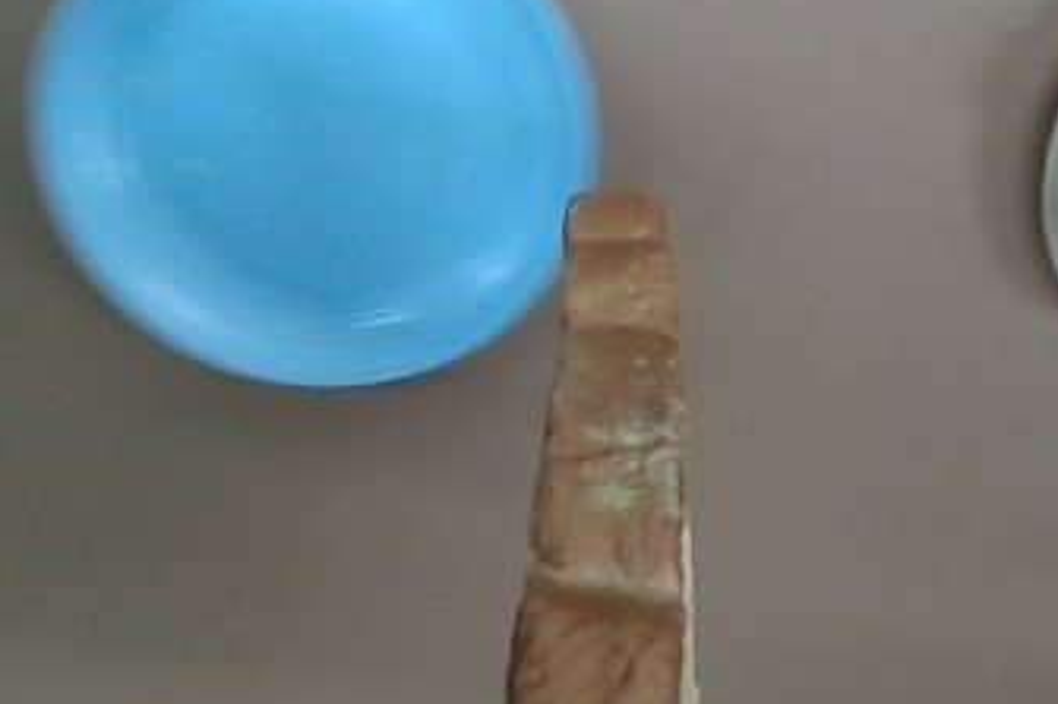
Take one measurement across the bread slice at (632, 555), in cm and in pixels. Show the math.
Actual size ≈ 1.9 cm
Edges: (531, 543), (688, 563)
Size in pixels = sqrt((688 - 531)^2 + (563 - 543)^2) = 158 px
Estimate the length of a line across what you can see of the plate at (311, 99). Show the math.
Actual size ≈ 20.6 cm
Edges: (30, 126), (595, 126)
Size in pixels = 595 - 30 = 565 px
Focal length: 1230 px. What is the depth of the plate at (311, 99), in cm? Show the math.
Distance = focal length * actual size / size in pixels = 1230 * 20.6 / 565 = 44.8 cm
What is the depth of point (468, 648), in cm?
59.7
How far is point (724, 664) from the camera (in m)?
0.642
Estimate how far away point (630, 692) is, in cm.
12.9
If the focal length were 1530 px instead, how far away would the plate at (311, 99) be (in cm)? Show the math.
Distance = focal length * actual size / size in pixels = 1530 * 20.6 / 565 = 55.8 cm
